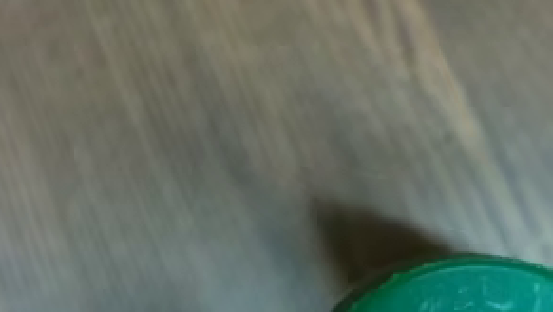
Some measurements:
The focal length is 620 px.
* **dist pixel (460, 120) to pixel (56, 117) (millimeters):** 131
* **pixel (21, 99) distance from lens (millimeters):** 209
* **measured distance pixel (525, 181) to pixel (232, 52) (millimeters):** 101
* **distance pixel (54, 305) to pixel (21, 99) (millimeters):** 68
* **camera-to-pixel (54, 305) distance (millimeters):** 196
* **range to pixel (18, 63) (millimeters):** 211
* **depth reading for pixel (525, 181) (millimeters):** 185
* **lens-to-pixel (56, 117) distance (millimeters):** 206
